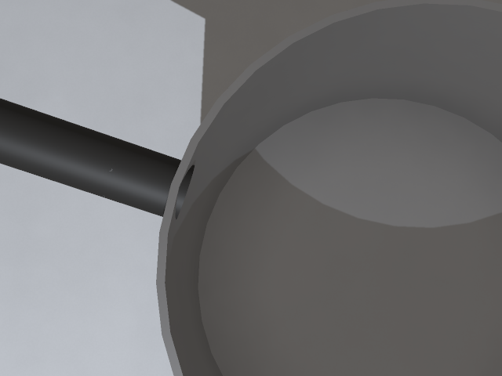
So which is further, the point at <79, 162> or the point at <415, 287>? Answer: The point at <415, 287> is farther.
Along the viewing direction, how far away is the point at <434, 178>? Answer: The depth is 35.7cm.
Could you estimate how far the point at <289, 255> is from the camera? Answer: It's 35.1cm away.
How much distance separates the camera from the point at <402, 330>? Answer: Roughly 34.5cm.
how about the point at <235, 317>, is it farther than 40cm from the camera Answer: no
depth from camera for the point at <310, 105> Answer: About 35.0cm.
